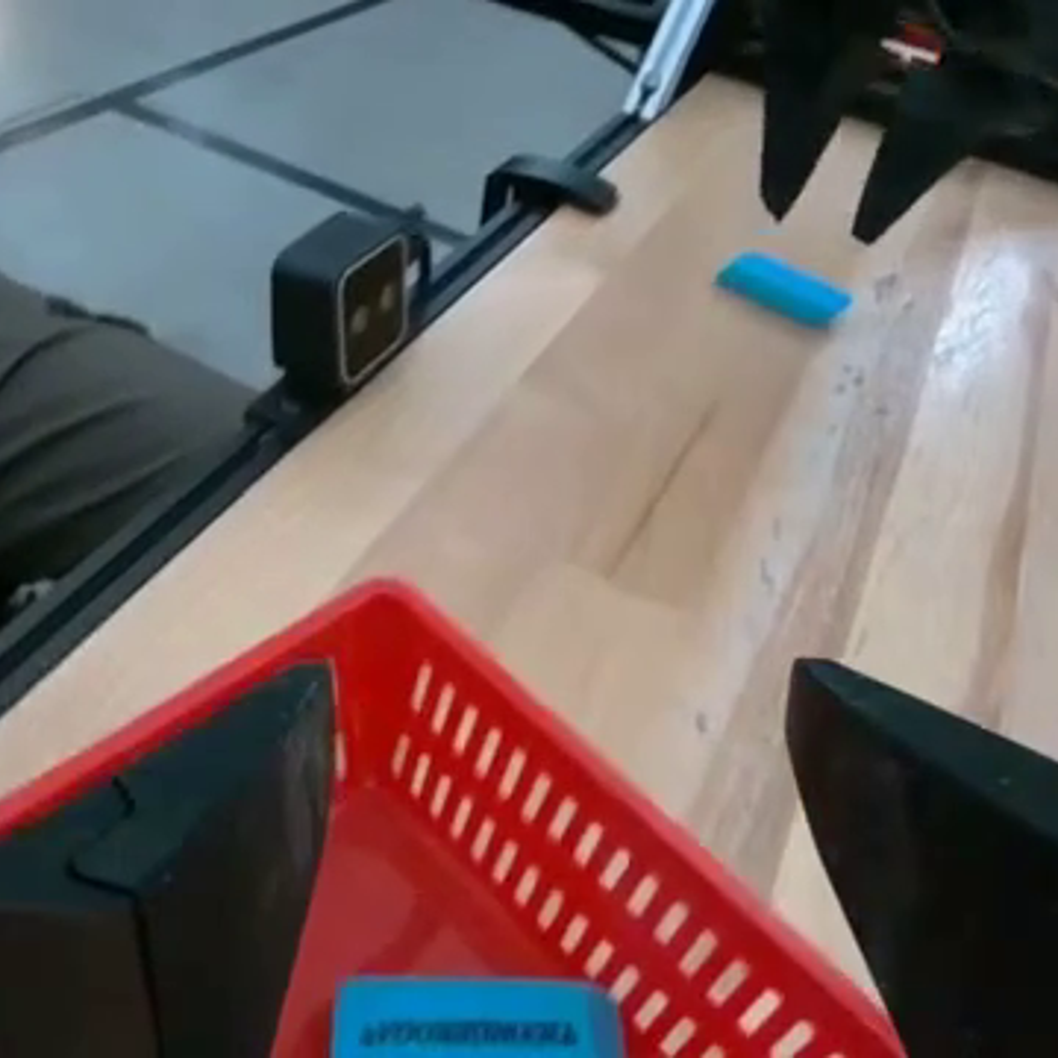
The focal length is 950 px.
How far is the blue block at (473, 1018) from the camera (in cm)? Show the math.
Real size: about 5.3 cm
Edge pixels: (336, 1018), (618, 1018)
Apparent size = 618 - 336 = 282 px
Distance = focal length * real size / apparent size = 950 * 5.3 / 282 = 17.9 cm
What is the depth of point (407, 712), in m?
0.212
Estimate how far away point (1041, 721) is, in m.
0.277
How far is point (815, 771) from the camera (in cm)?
9.9
